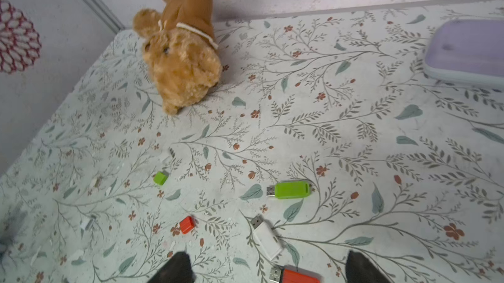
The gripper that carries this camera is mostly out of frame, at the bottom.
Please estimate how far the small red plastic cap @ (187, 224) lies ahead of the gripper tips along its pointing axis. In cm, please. about 15.0 cm
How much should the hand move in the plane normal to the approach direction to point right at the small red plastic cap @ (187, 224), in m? left: 0.115 m, down: 0.132 m
